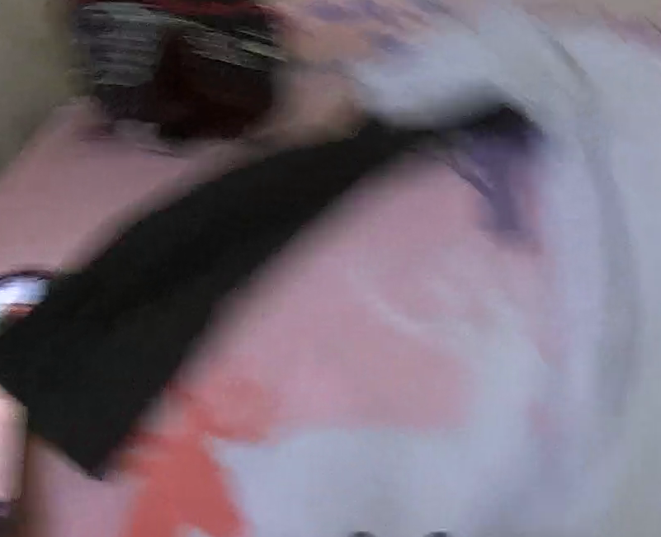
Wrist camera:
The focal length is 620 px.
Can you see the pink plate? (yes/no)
no
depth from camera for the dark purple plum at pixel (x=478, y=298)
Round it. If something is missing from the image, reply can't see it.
can't see it
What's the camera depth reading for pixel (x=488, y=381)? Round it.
~25 cm
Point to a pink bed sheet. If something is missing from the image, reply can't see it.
(x=361, y=301)
